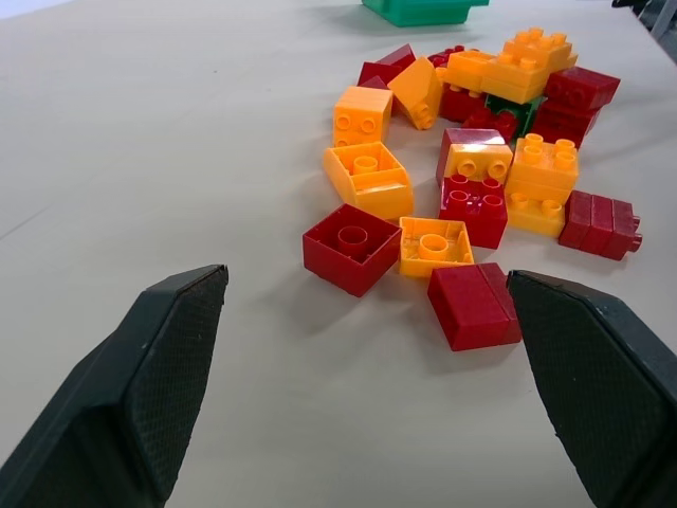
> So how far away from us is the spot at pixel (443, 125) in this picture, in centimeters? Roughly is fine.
The depth is 31 centimeters.
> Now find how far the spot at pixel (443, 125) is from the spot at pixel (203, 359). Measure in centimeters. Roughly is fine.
approx 28 centimeters
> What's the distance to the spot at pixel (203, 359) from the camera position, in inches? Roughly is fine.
I'd estimate 3 inches.
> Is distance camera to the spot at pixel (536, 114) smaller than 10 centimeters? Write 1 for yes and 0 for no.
0
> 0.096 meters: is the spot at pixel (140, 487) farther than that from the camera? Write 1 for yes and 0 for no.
0
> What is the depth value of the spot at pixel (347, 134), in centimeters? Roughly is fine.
Looks like 27 centimeters.
